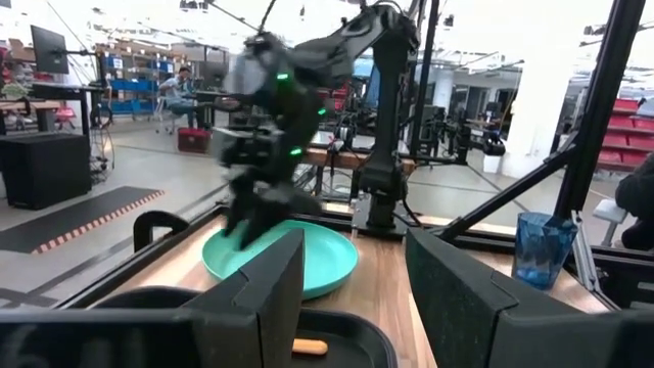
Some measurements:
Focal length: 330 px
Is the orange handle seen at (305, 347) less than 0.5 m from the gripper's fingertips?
yes

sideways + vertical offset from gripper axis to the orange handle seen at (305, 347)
0.038 m to the left and 0.243 m down

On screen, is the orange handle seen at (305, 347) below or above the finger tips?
below

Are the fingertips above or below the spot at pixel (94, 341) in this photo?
above

